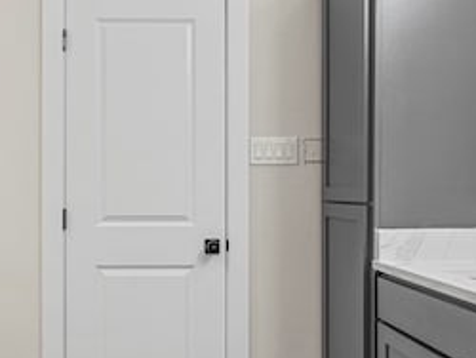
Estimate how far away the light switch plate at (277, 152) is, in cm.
289.8
